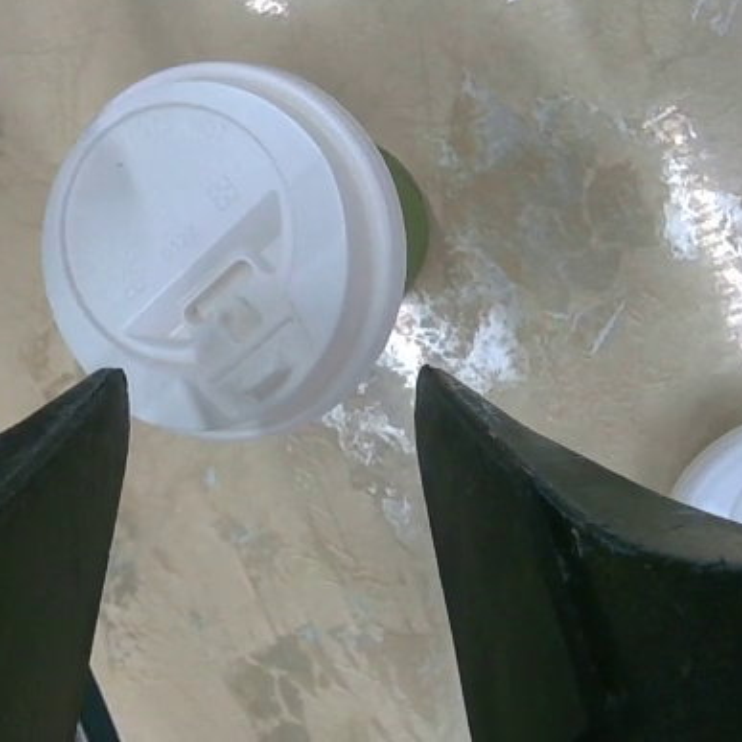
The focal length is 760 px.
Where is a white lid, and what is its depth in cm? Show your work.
Position in the image: (225, 238)
Edge pixels: (223, 66), (223, 436)
Size in pixels = 436 - 66 = 370 px
True size ~ 8.1 cm
Depth = focal length * true size / size in pixels = 760 * 8.1 / 370 = 16.6 cm
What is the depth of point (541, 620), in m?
0.078
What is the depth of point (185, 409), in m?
0.168
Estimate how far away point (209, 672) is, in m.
0.338
